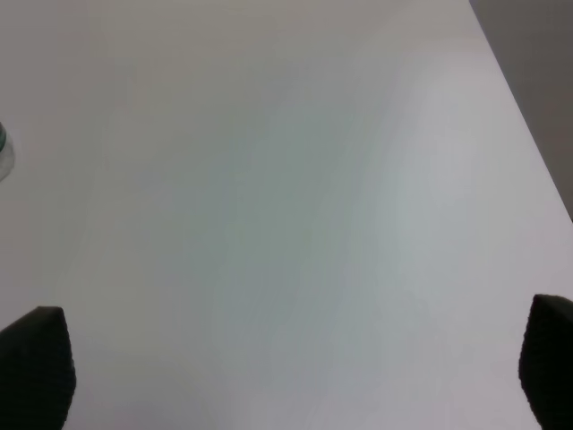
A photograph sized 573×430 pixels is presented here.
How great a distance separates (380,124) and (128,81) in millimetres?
233

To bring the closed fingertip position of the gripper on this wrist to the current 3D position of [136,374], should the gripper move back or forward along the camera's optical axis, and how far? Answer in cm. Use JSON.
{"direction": "forward", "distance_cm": 22.3}

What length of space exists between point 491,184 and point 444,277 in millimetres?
110

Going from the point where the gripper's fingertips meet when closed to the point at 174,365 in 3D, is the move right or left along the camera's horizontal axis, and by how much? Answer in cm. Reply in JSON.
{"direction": "left", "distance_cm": 7.5}

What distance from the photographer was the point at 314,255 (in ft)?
1.339

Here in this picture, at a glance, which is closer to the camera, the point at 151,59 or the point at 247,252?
the point at 247,252

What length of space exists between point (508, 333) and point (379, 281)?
94mm

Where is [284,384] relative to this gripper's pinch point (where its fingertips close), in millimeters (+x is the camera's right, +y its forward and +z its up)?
(-5, 226, -77)

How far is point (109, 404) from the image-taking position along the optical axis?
1.087 feet

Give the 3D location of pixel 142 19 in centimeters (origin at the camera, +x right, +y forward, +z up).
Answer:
(-14.9, 56.4, 20.1)

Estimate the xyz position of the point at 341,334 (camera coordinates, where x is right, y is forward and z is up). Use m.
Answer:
(0.036, 0.371, -0.081)

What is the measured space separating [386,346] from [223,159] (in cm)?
20.1

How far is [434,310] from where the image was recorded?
1.276ft

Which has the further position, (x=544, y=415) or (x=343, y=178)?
(x=343, y=178)

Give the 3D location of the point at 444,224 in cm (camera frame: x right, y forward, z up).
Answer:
(12.5, 43.7, -0.7)

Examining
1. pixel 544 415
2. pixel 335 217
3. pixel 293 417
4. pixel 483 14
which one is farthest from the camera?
pixel 483 14

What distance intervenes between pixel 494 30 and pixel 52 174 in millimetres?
629

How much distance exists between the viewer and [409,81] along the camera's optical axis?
544 mm

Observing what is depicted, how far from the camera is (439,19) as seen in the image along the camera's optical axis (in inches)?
24.25

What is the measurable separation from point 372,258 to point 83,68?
317 millimetres

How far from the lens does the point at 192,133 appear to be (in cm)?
47.2

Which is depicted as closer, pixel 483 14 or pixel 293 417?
pixel 293 417

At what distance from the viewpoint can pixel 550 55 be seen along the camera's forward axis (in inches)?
32.79

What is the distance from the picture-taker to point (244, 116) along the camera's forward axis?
49.1cm

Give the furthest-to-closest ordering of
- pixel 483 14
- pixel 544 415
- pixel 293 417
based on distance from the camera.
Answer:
1. pixel 483 14
2. pixel 293 417
3. pixel 544 415

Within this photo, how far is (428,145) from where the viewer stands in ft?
1.611

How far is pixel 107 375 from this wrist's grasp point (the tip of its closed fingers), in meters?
0.258
